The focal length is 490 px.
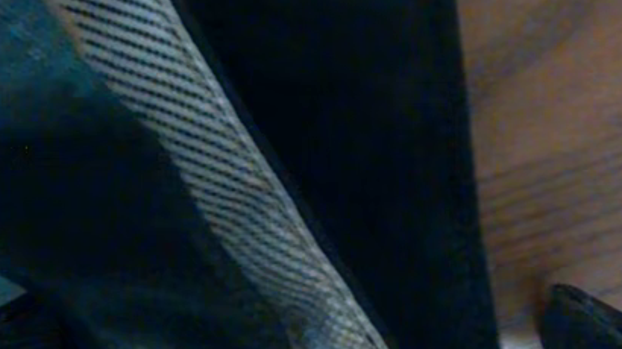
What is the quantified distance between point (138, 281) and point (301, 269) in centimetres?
3.4

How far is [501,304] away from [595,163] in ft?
0.107

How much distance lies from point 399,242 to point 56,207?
69 millimetres

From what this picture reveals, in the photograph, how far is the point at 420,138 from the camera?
9.6 centimetres

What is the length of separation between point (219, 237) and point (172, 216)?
0.034 ft

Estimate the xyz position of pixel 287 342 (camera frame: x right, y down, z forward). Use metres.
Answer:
(-0.005, 0.032, 0.096)

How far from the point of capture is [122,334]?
9.8 cm

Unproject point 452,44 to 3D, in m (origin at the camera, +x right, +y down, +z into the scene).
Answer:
(0.027, -0.025, 0.093)

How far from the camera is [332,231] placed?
0.322 ft

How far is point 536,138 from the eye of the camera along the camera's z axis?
0.095m

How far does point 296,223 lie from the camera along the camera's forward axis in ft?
0.281

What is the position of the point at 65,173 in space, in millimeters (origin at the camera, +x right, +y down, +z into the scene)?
(-49, 0, 97)

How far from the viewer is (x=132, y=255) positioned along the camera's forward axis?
97mm

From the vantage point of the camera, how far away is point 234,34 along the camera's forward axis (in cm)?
9.3

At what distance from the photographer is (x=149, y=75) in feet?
0.276

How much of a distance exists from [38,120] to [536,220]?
0.328 ft

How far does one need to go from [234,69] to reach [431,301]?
6.0cm

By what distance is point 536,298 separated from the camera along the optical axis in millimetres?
99
